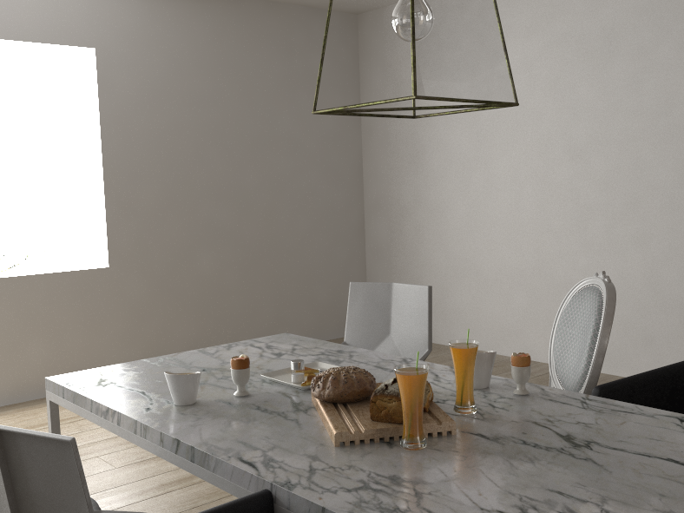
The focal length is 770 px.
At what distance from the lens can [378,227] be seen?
5.71 m

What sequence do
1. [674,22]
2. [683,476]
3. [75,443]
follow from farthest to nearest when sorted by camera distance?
[674,22] > [683,476] > [75,443]

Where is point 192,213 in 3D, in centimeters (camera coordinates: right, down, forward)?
(-94, -27, 489)

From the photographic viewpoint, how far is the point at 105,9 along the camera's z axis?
4470mm

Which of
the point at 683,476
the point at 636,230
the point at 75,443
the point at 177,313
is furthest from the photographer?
the point at 177,313

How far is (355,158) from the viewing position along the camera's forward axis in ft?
18.8

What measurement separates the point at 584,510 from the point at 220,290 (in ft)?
13.1

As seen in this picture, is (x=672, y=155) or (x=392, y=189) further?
(x=392, y=189)

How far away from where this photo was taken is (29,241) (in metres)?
4.66

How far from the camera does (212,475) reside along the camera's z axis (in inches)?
61.8

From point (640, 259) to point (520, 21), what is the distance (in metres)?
1.60

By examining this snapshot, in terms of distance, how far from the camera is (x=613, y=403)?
1.80 metres

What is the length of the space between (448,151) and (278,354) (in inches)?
117

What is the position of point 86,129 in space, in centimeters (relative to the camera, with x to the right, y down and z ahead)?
(-152, -76, 464)

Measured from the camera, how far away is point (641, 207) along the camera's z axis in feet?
13.4

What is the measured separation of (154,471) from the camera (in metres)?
3.11

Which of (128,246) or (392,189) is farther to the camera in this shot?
(392,189)

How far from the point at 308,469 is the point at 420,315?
142cm

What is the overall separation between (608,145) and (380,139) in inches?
72.9

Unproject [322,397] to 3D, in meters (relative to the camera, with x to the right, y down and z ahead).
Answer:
(-0.04, 0.33, 1.78)

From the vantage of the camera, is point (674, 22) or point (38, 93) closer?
point (674, 22)

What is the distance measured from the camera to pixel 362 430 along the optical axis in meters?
1.60

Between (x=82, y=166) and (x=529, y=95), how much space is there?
2776 mm
